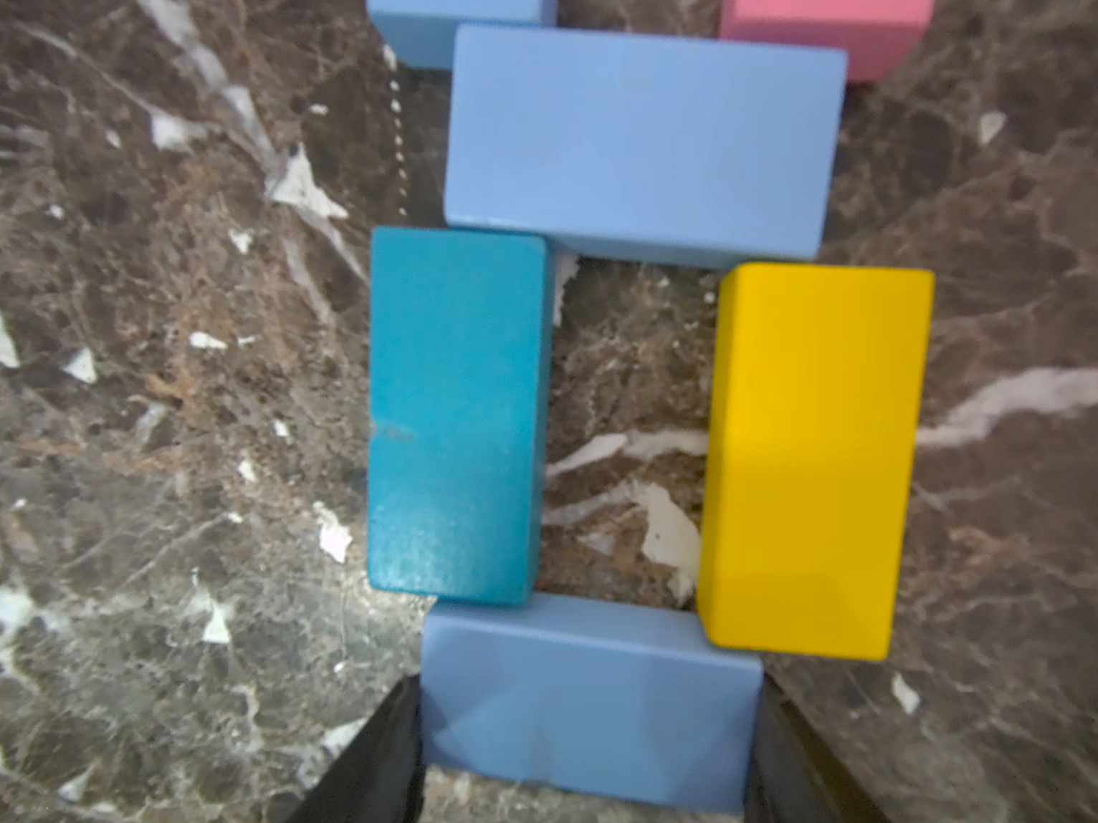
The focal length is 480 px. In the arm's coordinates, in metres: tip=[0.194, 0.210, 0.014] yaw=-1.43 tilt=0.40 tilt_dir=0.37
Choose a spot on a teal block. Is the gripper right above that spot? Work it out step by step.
Teal block: at (456, 414)
Spot straight below the gripper: (582, 703)
Gap right in the image ≈ -0.021 m
Gap up in the image ≈ 0.053 m
Image right, in the arm's axes = (cos(yaw), sin(yaw)) = (cos(-1.43), sin(-1.43)) = (0.140, -0.990)
Image up, in the arm's axes = (-sin(yaw), cos(yaw)) = (0.990, 0.140)
Move = gap right × image right + gap up × image up = -0.021 × (0.140, -0.990) + 0.053 × (0.990, 0.140) = (0.050, 0.028) m
New position = tip + move = (0.194, 0.210) + (0.050, 0.028) = (0.244, 0.238) m
Distance to move = √(0.050² + 0.028²) = 0.057 m
Lined up (within 0.02 m)? 0.057 ≥ 0.02, so no
